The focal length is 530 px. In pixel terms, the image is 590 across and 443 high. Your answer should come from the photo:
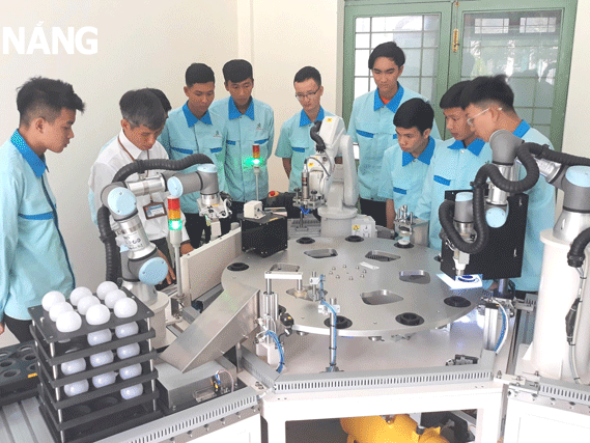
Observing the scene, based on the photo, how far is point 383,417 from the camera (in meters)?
1.95

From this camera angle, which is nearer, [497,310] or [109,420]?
[109,420]

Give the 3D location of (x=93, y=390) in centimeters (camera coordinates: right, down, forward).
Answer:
(-50, 42, 132)

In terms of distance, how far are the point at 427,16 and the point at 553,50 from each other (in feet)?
3.40

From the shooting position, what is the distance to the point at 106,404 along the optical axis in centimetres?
136

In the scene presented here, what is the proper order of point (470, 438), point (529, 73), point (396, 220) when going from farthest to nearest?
point (529, 73) → point (396, 220) → point (470, 438)

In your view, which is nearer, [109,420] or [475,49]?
[109,420]

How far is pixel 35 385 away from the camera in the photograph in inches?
59.0

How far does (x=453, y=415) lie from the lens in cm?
208

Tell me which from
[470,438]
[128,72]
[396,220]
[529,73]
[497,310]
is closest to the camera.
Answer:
[497,310]

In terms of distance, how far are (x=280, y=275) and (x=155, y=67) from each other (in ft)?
8.75

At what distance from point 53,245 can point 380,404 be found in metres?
1.40

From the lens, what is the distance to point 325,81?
4.63 metres

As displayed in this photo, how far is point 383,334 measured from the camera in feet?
5.39

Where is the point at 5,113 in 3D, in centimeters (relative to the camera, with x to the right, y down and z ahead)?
(-158, -59, 288)

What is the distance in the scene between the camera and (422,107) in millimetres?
2704

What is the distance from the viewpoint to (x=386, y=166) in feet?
10.4

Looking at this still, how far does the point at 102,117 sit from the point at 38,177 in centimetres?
147

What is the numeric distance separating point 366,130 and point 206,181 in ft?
6.73

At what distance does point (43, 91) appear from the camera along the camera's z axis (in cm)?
195

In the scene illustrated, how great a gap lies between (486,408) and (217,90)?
144 inches

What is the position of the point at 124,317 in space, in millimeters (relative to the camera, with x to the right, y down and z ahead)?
(-429, 243, 1338)

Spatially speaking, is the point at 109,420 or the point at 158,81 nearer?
the point at 109,420
